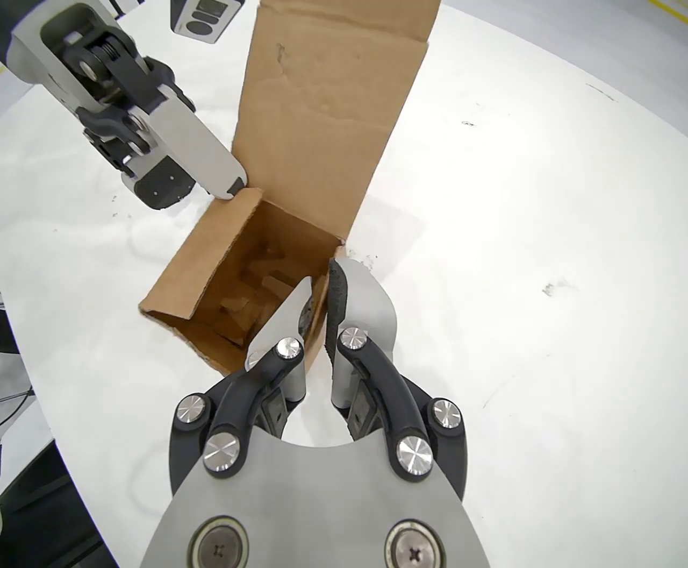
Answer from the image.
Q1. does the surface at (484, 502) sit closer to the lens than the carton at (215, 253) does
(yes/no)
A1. no

